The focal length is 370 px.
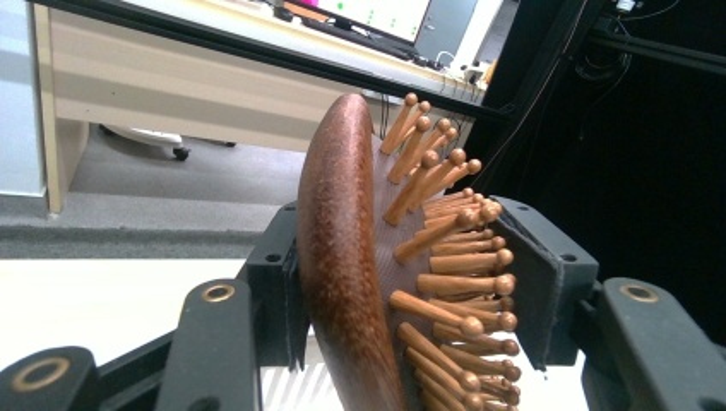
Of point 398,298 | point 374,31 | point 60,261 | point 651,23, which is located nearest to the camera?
point 398,298

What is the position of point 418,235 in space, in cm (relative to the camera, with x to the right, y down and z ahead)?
(1.3, 0.7, 8.8)

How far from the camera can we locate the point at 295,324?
0.079 meters

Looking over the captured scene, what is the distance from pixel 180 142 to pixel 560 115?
5.069ft

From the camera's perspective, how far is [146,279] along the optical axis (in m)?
0.313

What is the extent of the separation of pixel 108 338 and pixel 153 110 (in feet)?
3.544

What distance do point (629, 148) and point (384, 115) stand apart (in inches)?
32.00

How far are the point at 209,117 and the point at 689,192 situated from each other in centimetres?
143.4

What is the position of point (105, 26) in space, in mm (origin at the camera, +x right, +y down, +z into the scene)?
(-682, -473, 972)

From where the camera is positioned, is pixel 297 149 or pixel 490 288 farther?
pixel 297 149

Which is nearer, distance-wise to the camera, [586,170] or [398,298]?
[398,298]

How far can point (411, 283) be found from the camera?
3.41 inches

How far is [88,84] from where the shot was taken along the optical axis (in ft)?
3.394

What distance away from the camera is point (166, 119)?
1.165m

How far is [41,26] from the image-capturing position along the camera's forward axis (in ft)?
3.018

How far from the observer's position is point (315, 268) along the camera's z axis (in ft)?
0.204

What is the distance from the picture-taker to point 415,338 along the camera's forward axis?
8.0 cm
